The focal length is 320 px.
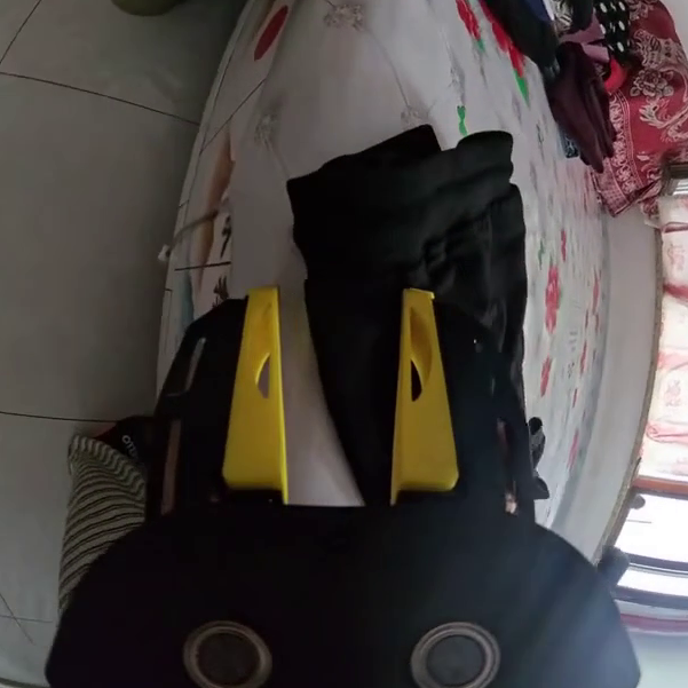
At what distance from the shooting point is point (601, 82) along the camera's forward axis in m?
0.45

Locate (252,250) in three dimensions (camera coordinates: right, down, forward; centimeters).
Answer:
(-6.0, -6.0, 19.8)

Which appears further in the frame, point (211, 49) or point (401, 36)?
point (211, 49)

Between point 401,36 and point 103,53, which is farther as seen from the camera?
point 103,53

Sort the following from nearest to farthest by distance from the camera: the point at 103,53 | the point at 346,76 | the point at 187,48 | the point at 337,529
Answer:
1. the point at 337,529
2. the point at 346,76
3. the point at 103,53
4. the point at 187,48

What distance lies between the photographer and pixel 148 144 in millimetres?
668

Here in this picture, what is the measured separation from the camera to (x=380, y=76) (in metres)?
0.17

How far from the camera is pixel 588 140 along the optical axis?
0.56 metres

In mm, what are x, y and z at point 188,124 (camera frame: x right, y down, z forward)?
(-464, -616, 724)

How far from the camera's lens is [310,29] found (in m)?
0.17

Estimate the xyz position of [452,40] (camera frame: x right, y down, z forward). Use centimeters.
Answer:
(11.4, -30.5, 22.1)

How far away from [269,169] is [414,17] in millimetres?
197

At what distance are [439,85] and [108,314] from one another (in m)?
0.88

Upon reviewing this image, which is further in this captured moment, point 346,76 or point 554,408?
point 554,408

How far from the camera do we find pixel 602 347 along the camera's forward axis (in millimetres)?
1480

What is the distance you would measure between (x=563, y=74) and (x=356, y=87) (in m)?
0.76

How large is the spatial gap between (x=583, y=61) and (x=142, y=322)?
1354 mm

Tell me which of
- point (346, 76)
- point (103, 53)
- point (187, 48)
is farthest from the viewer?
point (187, 48)

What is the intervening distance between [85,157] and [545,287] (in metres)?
1.09

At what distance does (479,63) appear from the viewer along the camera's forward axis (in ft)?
0.88

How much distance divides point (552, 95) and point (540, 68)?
2.94 inches

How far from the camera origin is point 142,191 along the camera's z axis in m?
0.70

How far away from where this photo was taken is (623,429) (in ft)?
4.53
